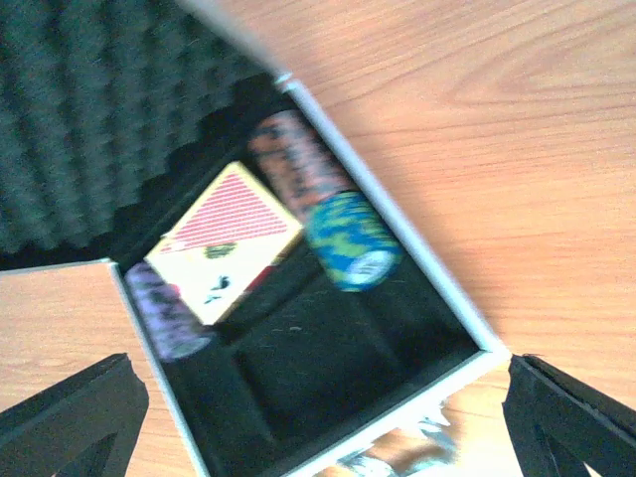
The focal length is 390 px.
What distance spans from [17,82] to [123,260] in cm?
16.8

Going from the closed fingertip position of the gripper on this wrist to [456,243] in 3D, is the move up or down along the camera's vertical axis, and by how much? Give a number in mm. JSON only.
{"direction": "up", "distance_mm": 30}

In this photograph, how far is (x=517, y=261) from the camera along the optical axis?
0.719ft

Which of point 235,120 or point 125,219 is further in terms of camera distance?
point 125,219

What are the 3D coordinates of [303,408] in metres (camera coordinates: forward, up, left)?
(0.253, -0.112, 0.010)

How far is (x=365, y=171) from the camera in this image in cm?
23.0

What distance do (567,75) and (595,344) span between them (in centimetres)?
14.8

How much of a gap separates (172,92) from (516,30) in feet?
0.674

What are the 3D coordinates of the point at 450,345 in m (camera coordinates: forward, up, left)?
(0.206, -0.057, -0.070)

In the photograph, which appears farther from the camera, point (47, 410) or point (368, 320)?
point (368, 320)

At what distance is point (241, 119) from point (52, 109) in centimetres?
11.0

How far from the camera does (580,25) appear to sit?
0.217 meters

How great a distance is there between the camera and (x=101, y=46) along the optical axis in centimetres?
16.5

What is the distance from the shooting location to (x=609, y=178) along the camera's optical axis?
204 mm

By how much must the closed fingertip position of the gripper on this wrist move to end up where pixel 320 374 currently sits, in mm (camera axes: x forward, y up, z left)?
(160, -56, 0)

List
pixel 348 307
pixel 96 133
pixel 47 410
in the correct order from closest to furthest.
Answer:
pixel 47 410, pixel 96 133, pixel 348 307

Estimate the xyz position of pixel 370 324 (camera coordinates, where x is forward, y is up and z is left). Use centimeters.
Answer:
(23.4, -5.2, -3.1)

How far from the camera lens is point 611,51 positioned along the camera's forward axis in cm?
21.0

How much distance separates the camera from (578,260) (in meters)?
0.207

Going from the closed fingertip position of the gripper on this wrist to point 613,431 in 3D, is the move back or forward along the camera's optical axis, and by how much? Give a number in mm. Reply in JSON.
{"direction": "back", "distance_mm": 36}

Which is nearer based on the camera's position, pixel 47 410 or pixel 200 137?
pixel 47 410

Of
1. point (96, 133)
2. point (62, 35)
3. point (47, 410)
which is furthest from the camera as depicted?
point (96, 133)

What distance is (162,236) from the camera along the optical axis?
10.63 inches

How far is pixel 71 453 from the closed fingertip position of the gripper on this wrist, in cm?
5.3

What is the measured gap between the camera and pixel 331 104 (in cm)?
27.8

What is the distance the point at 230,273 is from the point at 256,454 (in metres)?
0.120

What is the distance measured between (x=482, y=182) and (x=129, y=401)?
212 millimetres
